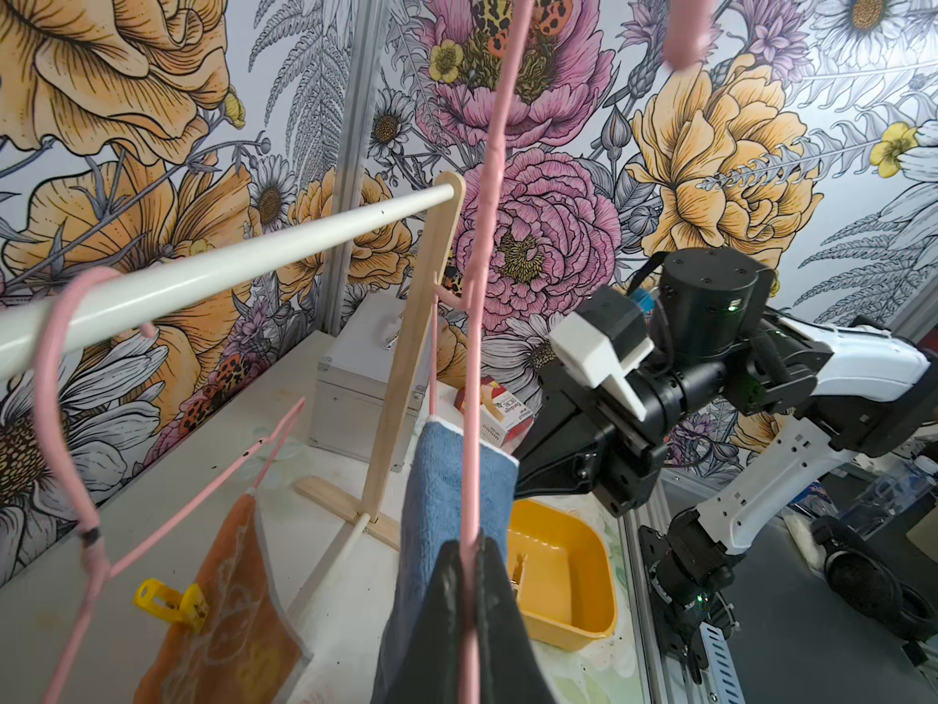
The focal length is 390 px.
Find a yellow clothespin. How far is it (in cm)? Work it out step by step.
Pixel: (174, 607)
Edges: (139, 586), (207, 612)
Apparent span = √((207 - 139)² + (612 - 586)²) = 73 px
True span ≈ 4.0 cm
Depth = focal length · true span / apparent span = 390 · 4.0 / 73 = 21.4 cm
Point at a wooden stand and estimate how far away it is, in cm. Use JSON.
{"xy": [342, 504], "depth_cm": 57.0}
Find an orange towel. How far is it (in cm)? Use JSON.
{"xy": [233, 663], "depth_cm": 33.7}
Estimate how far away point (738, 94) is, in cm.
61.1
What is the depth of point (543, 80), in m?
0.654
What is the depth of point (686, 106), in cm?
63.1
